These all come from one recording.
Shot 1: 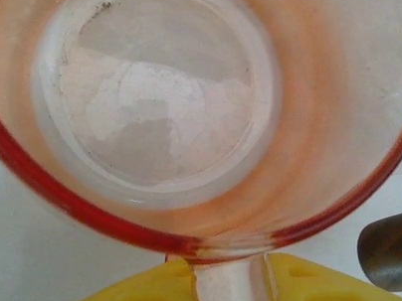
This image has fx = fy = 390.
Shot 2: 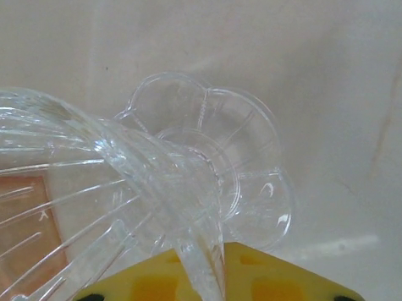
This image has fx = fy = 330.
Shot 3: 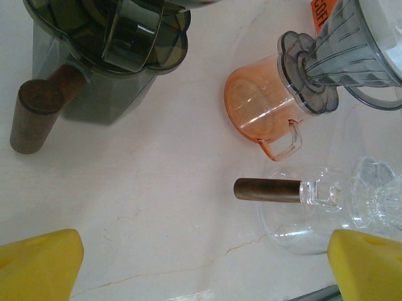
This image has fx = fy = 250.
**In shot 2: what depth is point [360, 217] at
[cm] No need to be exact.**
15

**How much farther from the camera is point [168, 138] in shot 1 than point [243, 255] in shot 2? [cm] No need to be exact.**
5

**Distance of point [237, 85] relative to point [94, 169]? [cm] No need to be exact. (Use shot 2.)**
9

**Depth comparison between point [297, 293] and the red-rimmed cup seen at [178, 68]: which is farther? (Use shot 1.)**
red-rimmed cup seen at [178, 68]

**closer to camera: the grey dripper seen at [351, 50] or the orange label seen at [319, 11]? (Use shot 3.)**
grey dripper

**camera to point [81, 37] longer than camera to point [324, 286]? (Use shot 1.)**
Yes.

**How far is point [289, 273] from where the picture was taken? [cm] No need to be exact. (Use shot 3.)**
30

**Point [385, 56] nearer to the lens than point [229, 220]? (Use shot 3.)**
Yes.

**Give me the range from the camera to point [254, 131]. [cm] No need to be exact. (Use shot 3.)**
29

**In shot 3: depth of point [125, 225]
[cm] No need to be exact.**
21

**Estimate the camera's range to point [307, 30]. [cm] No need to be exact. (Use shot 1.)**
13

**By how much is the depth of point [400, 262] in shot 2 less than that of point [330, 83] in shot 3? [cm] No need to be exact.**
8

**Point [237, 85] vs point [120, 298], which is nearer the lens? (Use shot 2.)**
point [120, 298]

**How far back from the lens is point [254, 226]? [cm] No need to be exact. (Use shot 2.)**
17

